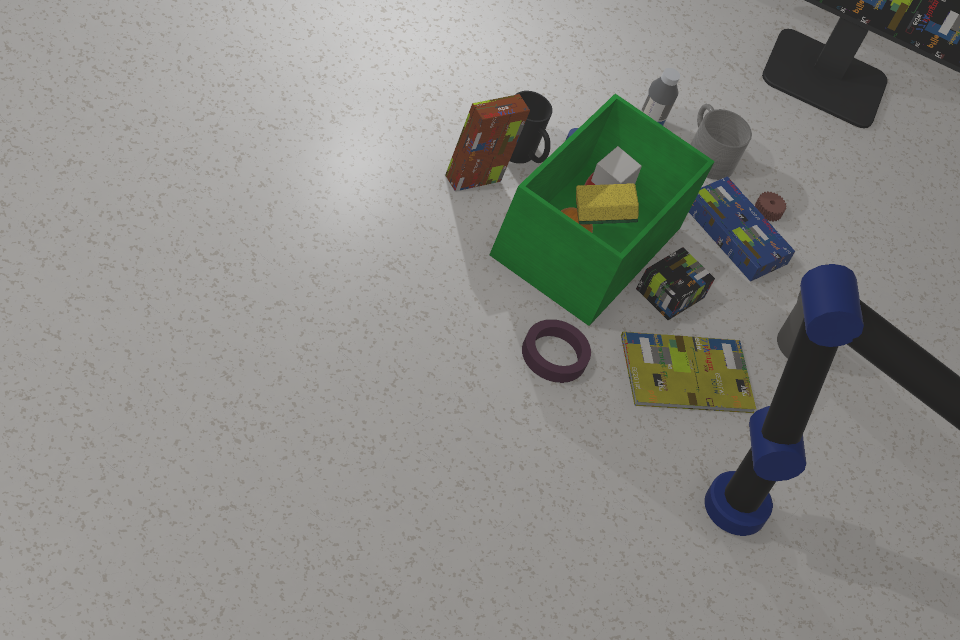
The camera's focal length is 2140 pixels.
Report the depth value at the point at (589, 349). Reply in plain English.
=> I'd say 3.35 m.
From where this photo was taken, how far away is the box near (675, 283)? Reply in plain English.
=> Around 3.45 m.
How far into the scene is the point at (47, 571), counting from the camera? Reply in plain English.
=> Maybe 2.88 m.
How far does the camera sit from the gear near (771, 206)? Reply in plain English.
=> Depth: 3.67 m.
